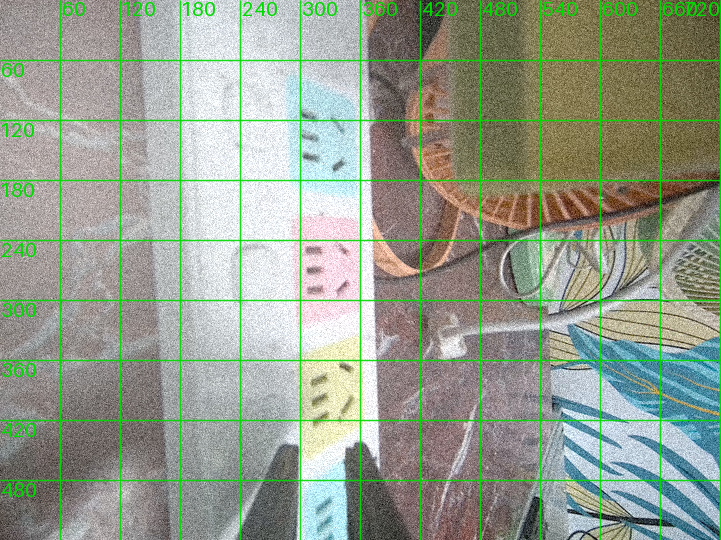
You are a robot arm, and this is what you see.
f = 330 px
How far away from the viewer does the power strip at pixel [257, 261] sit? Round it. About 0.09 metres.
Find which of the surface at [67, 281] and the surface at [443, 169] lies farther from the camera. The farther one is the surface at [443, 169].
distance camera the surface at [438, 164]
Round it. Looks like 0.20 metres.
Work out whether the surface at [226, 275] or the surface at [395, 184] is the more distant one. The surface at [395, 184] is deeper.
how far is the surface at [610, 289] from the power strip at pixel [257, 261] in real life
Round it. I get 0.66 metres.
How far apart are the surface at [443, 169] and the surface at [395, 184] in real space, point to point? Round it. They're about 0.03 metres apart.
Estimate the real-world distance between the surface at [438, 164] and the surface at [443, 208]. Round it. Around 0.07 metres, point to point.
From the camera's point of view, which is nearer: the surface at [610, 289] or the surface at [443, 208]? The surface at [443, 208] is closest.
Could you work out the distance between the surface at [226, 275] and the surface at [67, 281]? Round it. I get 0.04 metres.
